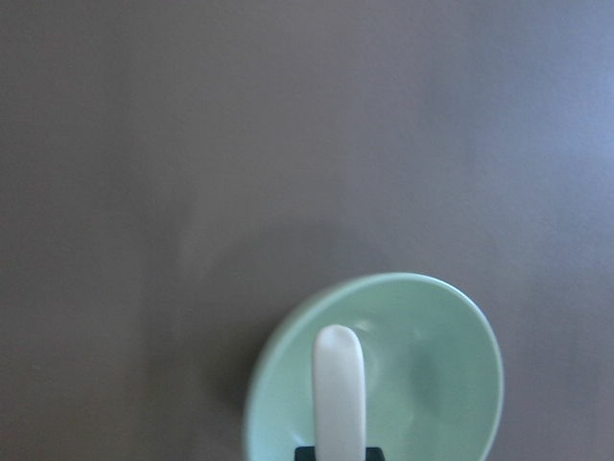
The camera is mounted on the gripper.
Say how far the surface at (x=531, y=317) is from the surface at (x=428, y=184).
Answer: roughly 126 millimetres
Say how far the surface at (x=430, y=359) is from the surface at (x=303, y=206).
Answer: roughly 114 millimetres
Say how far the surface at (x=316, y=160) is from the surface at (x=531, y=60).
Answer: roughly 174 millimetres
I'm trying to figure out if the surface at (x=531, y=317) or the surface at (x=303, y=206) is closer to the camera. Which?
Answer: the surface at (x=303, y=206)
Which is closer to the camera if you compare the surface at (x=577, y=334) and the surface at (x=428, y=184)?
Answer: the surface at (x=428, y=184)
